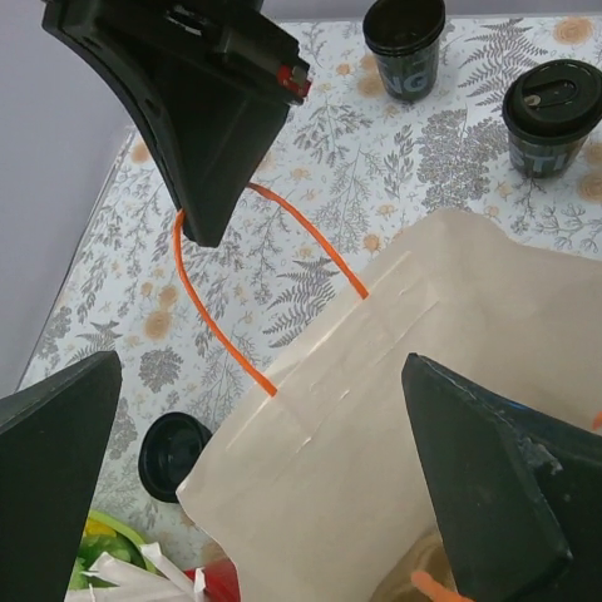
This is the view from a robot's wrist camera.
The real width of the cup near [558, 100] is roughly 8.6 centimeters.
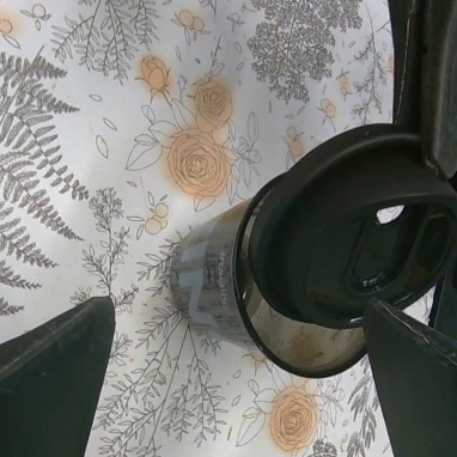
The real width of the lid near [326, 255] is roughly 7.3 centimeters.
